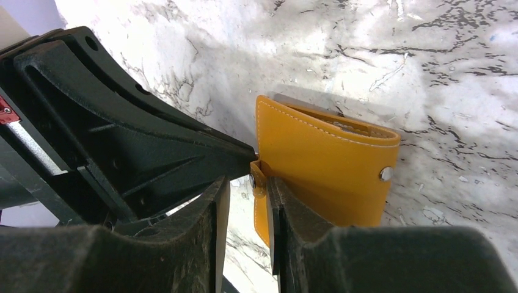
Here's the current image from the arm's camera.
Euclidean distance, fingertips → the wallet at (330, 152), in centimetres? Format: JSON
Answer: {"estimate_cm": 5.3}
